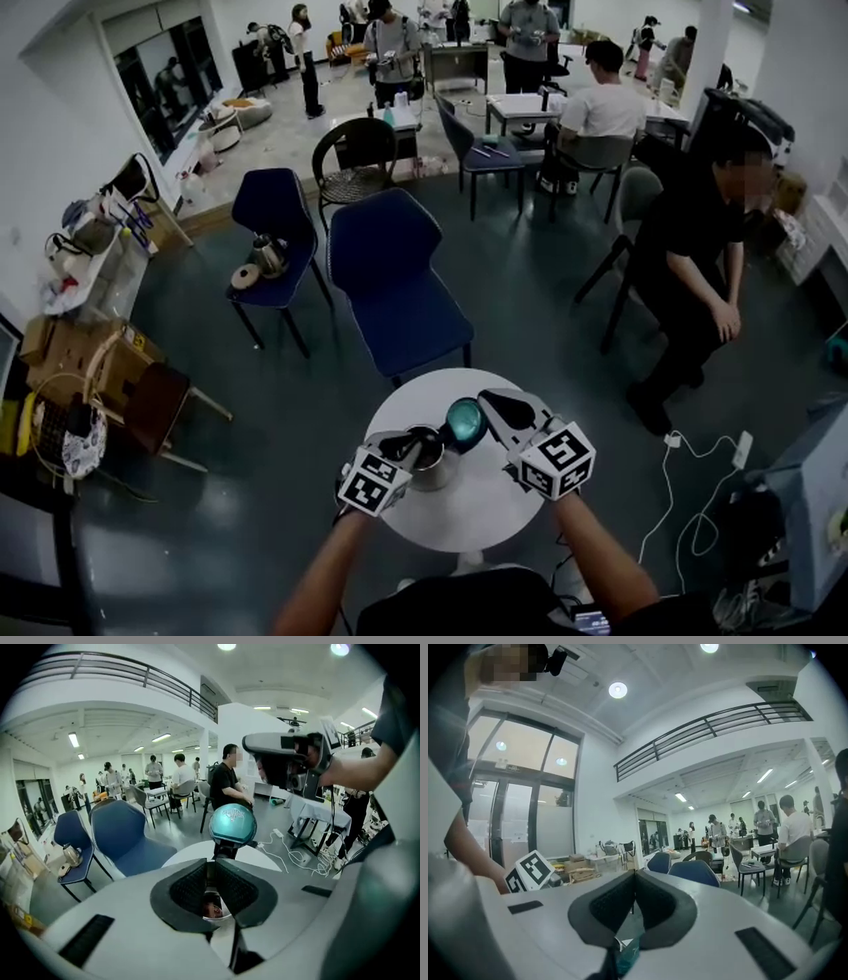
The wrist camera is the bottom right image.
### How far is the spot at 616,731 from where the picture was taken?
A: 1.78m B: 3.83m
B

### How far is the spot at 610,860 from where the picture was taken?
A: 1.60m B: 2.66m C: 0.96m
B

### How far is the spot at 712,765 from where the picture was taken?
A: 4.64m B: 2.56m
B

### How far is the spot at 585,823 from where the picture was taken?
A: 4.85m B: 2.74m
B

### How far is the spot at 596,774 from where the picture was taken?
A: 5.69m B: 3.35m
B

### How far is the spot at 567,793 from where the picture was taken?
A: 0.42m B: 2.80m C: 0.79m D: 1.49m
B

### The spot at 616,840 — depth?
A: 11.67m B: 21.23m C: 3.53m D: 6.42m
C

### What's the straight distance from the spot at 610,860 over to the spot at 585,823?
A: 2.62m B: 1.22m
B

